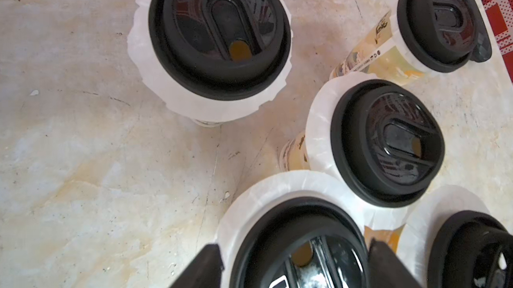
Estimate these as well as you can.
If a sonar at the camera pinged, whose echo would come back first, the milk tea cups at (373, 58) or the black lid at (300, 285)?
the black lid
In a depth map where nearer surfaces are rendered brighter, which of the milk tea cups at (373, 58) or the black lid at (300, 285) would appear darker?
the milk tea cups
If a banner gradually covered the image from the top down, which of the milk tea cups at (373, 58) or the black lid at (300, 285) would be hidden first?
the milk tea cups
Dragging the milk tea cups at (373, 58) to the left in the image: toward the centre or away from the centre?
toward the centre
